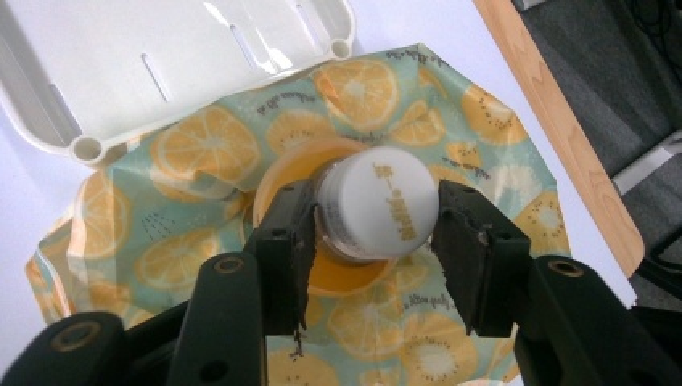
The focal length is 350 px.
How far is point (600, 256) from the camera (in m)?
0.34
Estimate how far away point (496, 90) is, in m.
0.32
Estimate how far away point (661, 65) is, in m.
1.39
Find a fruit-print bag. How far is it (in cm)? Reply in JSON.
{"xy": [160, 213], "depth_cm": 17.9}
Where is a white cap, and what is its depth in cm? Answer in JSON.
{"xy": [377, 193], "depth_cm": 9.0}
